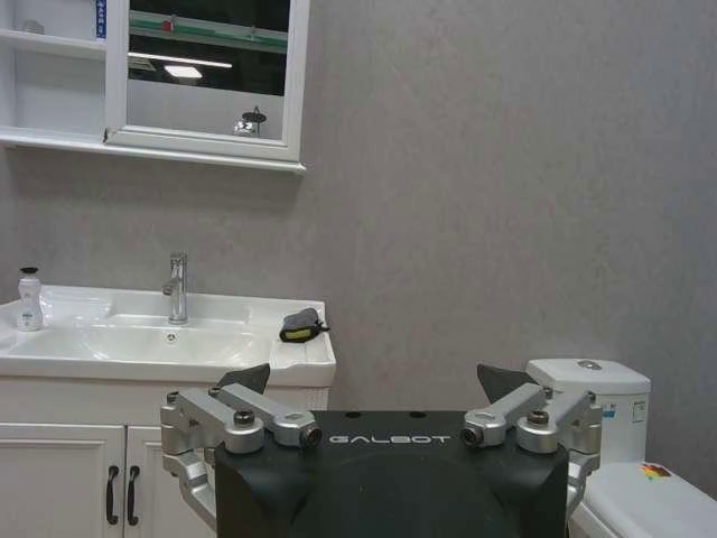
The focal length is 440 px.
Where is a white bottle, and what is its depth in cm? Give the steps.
Position in the image: (30, 286)
Edges: (29, 267), (29, 331)
Span in the image = 331 - 267 = 64 px
True span ≈ 14.1 cm
Depth = focal length × true span / span in the image = 440 × 14.1 / 64 = 96.9 cm
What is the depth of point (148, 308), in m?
1.15
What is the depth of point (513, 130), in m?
1.21
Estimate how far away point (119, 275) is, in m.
1.15
